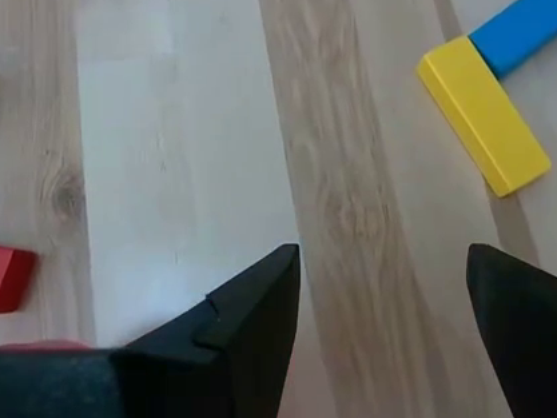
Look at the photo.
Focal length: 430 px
The straight-line distance between the yellow block near (505,150) and the blue block near (549,7) is 8.2cm.
A grasp on the yellow block near (505,150) requires a jaw opening of about 2.8cm.
At full length, the yellow block near (505,150) measures close to 7.4cm.
